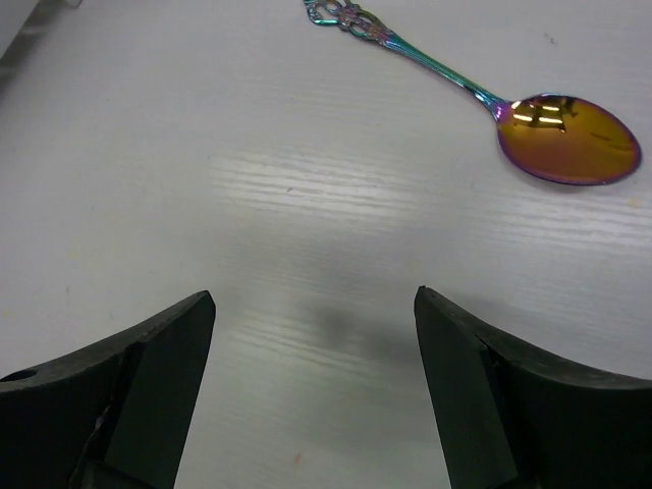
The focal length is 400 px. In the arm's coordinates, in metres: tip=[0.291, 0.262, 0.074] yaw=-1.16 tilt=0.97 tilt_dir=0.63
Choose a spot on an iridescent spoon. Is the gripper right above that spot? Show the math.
Iridescent spoon: at (560, 138)
Going straight down, the gripper lands at: (347, 292)
Error right in the picture ≈ 0.091 m
Error up in the picture ≈ 0.061 m
Picture right, in the arm's axes = (cos(yaw), sin(yaw)) = (cos(-1.16), sin(-1.16)) = (0.399, -0.917)
Picture up, in the arm's axes = (-sin(yaw), cos(yaw)) = (0.917, 0.399)
Move = error right × picture right + error up × picture up = 0.091 × (0.399, -0.917) + 0.061 × (0.917, 0.399) = (0.092, -0.059) m
Target = tip + move = (0.291, 0.262) + (0.092, -0.059) = (0.383, 0.203) m
Distance to move = √(0.092² + (-0.059)²) = 0.109 m
Lined up (within 0.02 m)? 0.109 ≥ 0.02, so no
